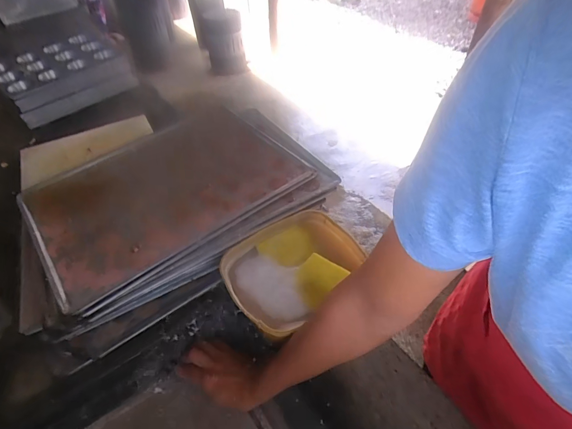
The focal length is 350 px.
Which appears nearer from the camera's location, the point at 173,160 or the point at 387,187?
the point at 173,160

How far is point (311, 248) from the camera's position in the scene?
56.1 centimetres

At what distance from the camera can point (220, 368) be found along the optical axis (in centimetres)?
49.0

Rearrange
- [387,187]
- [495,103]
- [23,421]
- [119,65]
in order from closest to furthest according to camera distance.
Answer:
[495,103] → [23,421] → [119,65] → [387,187]

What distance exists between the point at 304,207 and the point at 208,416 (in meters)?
0.34

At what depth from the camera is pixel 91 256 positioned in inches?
21.09

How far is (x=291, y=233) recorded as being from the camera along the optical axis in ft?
1.88

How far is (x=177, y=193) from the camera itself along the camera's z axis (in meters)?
0.62

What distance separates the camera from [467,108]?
17.7 centimetres

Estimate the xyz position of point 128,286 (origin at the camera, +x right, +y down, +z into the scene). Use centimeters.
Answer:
(-22.7, 10.4, 49.4)

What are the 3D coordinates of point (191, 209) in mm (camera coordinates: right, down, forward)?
(-163, -8, 594)

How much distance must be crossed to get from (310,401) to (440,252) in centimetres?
35.3

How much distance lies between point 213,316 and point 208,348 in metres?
0.05

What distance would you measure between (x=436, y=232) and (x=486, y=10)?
5.215ft

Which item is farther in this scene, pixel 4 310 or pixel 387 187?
pixel 387 187

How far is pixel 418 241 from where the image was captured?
24.3 centimetres

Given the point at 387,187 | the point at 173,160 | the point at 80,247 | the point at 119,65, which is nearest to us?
the point at 80,247

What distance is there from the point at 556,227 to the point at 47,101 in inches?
43.65

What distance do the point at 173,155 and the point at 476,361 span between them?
642 mm

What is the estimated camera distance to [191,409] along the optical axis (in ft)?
1.60

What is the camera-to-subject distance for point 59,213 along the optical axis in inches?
23.59

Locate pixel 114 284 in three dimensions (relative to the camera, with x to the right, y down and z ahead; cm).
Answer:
(-24.4, 10.0, 49.1)

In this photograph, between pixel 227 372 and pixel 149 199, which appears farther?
pixel 149 199
